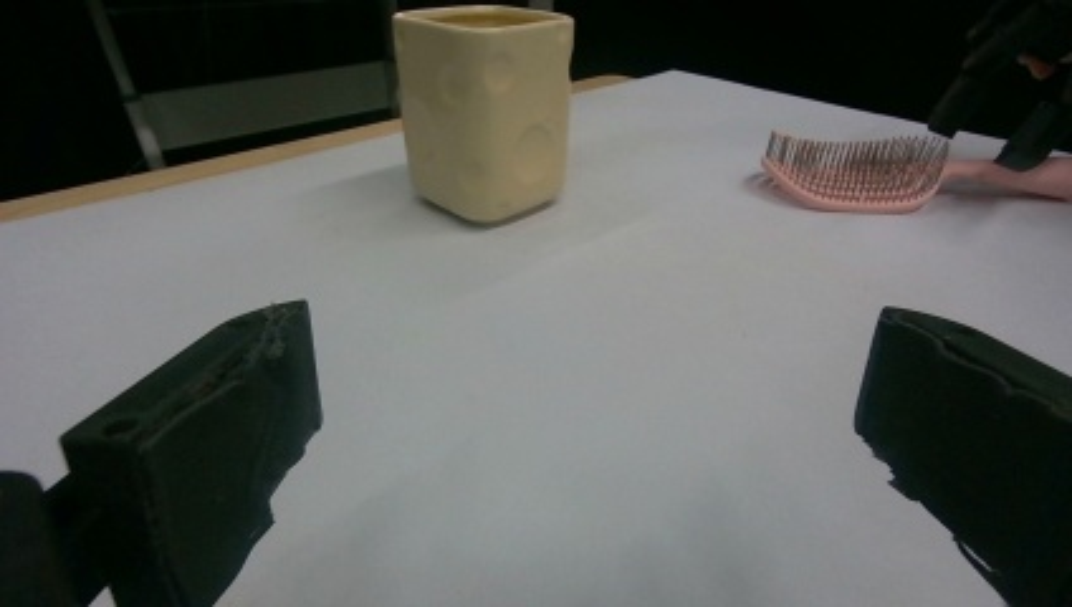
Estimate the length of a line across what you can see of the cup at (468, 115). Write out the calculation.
Actual size ≈ 9.9 cm
Endpoints: (400, 115), (567, 115)
Size in the image = 567 - 400 = 167 px
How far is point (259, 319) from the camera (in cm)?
7.9
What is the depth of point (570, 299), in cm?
27.3
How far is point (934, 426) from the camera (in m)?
0.073
